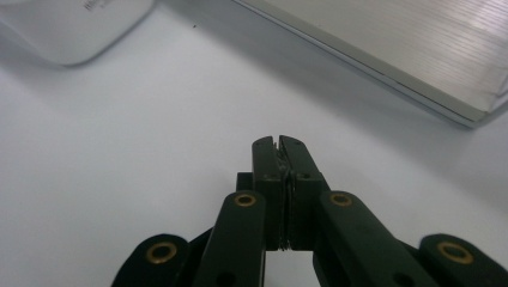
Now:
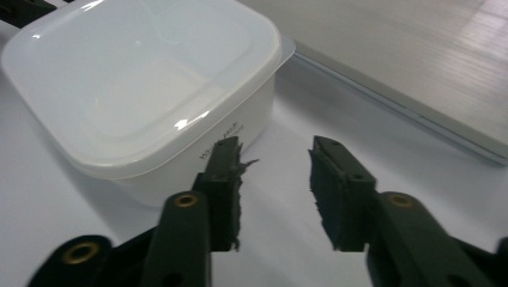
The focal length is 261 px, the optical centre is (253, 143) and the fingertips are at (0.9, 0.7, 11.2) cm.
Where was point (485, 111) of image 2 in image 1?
[458, 77]
